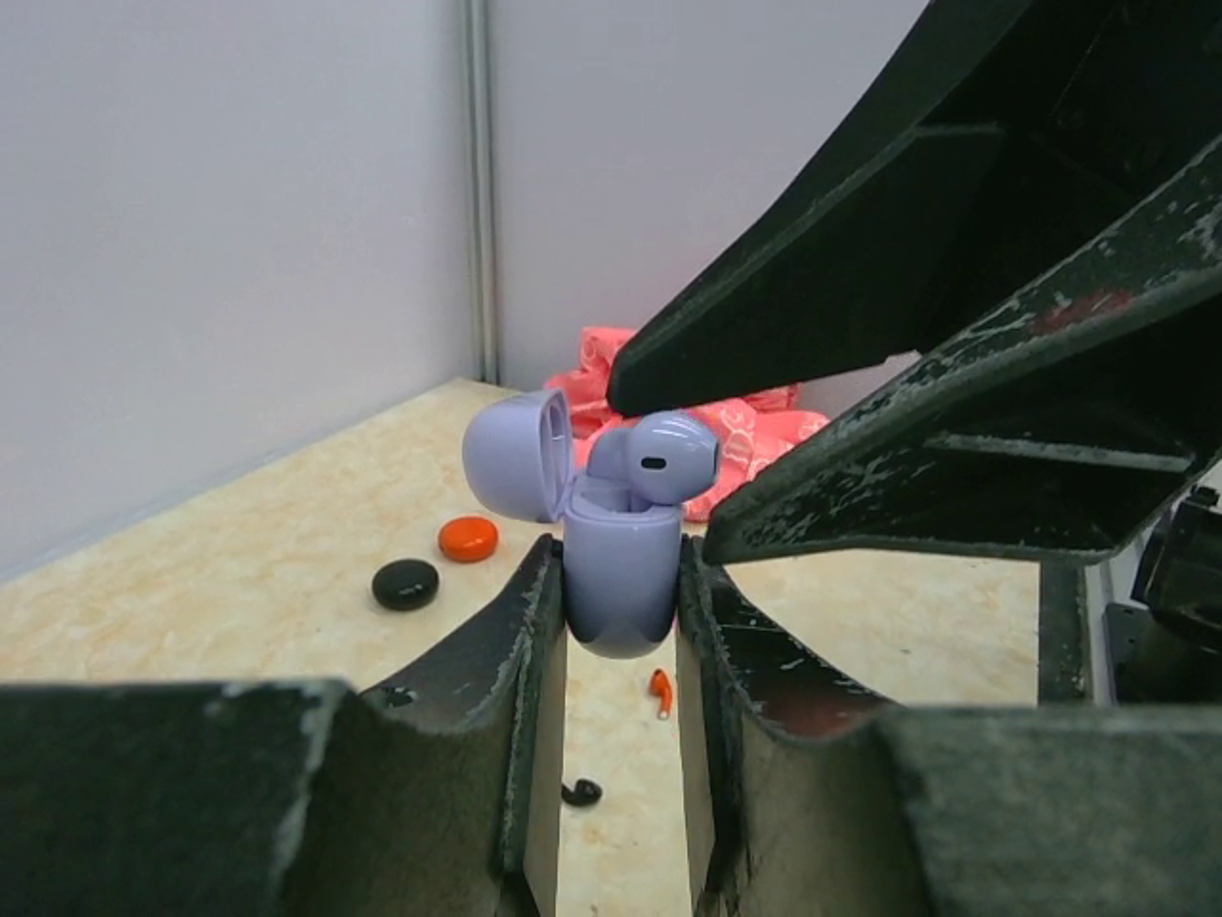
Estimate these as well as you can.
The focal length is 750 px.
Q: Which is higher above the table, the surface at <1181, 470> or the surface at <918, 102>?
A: the surface at <918, 102>
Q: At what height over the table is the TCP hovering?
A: 10.3 in
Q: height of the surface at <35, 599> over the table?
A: 0.0 in
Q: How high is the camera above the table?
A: 13.6 in
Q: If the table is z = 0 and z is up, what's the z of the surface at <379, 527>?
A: 0.0 in
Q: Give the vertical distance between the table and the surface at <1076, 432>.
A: 11.8 in
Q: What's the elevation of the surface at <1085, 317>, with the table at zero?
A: 12.7 in
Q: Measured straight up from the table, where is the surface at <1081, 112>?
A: 13.6 in
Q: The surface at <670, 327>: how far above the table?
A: 12.2 in
